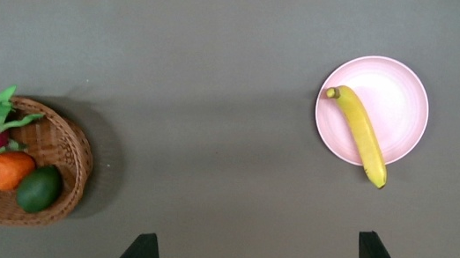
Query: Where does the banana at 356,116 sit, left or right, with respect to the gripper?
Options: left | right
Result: right
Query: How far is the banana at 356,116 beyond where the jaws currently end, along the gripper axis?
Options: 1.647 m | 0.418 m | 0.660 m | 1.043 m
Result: 0.418 m
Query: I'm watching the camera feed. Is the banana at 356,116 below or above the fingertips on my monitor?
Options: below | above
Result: above
